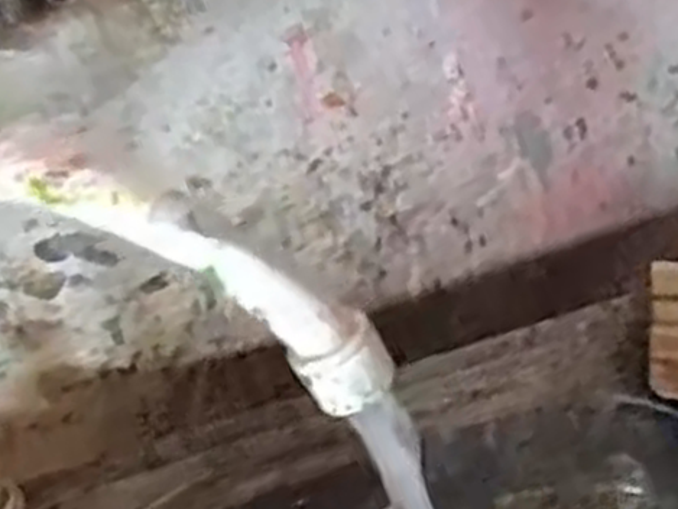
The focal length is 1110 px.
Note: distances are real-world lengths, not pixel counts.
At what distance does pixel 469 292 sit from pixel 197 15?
292 millimetres

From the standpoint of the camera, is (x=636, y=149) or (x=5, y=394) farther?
(x=636, y=149)

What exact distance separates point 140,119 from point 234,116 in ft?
0.144

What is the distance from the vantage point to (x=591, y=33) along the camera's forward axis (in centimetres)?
59.6

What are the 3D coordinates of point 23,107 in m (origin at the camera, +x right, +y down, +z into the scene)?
(-0.136, -0.064, 0.496)

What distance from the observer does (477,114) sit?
23.68 inches

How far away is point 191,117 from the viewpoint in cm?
52.8

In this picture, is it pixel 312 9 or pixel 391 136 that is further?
pixel 391 136

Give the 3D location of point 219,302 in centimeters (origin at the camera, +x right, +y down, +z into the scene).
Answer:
(-6.6, 2.7, 62.5)

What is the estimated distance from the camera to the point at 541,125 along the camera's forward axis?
630 millimetres

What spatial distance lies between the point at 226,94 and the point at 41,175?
23.9cm

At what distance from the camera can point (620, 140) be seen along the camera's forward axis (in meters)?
0.667

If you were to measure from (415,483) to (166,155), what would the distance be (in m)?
0.249

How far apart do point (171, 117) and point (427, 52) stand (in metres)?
0.132

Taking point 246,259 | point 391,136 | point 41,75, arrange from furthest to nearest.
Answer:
point 391,136 > point 41,75 > point 246,259

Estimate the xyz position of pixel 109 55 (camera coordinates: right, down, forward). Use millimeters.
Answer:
(-100, -87, 498)

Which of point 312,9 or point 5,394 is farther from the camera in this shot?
point 5,394

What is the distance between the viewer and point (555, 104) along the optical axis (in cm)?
62.3

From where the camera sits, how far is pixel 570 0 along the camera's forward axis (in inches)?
22.57

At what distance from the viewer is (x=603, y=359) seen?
1.996 feet

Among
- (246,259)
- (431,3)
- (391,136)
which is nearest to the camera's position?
(246,259)

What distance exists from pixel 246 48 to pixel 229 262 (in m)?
0.247

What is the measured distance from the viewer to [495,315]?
0.728 metres
